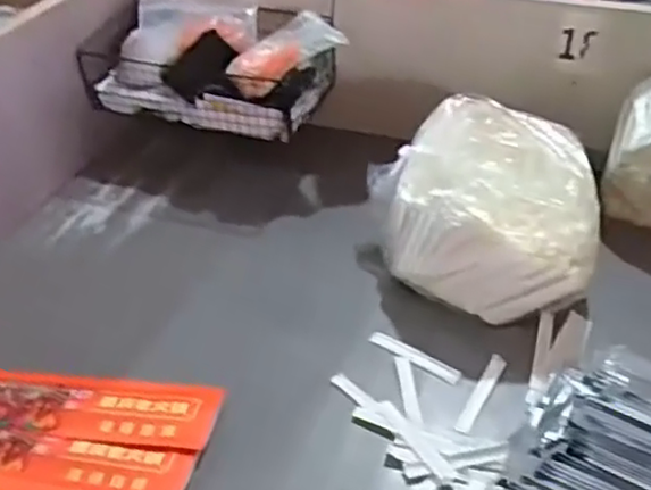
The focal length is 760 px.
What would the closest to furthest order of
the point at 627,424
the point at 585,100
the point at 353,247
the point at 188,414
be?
the point at 627,424
the point at 188,414
the point at 353,247
the point at 585,100

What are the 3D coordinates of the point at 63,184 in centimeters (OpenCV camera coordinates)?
(-31.3, -7.2, 90.9)

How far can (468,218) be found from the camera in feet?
2.165

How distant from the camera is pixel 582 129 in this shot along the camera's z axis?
91.1 centimetres

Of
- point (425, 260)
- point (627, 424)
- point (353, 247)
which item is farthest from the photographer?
point (353, 247)

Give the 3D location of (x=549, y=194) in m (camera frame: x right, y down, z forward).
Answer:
(0.203, -0.045, 0.692)

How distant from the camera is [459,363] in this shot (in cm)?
67.4

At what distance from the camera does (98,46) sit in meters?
0.912

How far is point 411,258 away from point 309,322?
0.112 metres

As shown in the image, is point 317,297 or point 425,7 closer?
point 317,297

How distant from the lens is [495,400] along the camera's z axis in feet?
2.102

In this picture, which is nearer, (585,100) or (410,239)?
(410,239)

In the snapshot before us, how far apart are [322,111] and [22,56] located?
331 millimetres

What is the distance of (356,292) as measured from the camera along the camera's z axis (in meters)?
0.747

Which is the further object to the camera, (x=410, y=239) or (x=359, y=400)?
(x=410, y=239)

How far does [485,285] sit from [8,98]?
0.520 metres

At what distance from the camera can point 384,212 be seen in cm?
76.9

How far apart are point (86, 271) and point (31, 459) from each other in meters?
0.261

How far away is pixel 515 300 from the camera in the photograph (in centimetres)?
68.0

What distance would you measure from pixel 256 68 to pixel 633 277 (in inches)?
17.82

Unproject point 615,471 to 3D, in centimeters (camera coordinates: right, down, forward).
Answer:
(18.4, 14.3, 48.2)

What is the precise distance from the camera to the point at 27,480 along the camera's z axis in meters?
0.572

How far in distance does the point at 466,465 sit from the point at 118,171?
1.979 feet
